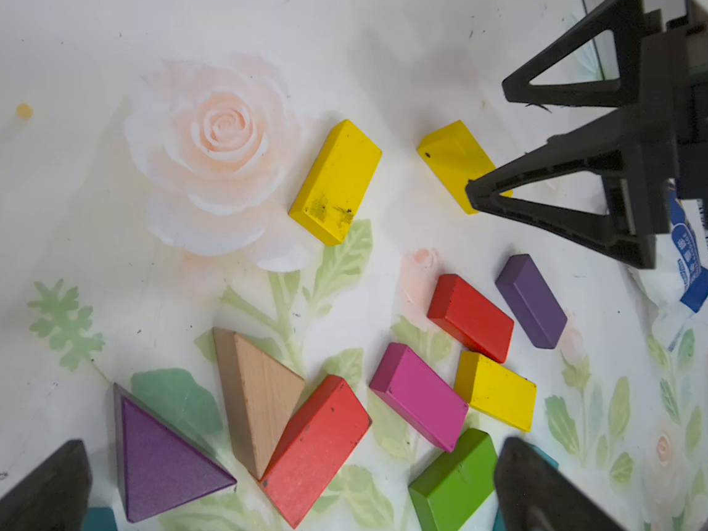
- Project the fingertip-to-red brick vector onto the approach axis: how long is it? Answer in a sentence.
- The red brick is 7.1 centimetres ahead.
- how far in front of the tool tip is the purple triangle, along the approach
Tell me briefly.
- 3.8 centimetres more.
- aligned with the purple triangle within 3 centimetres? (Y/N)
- N.
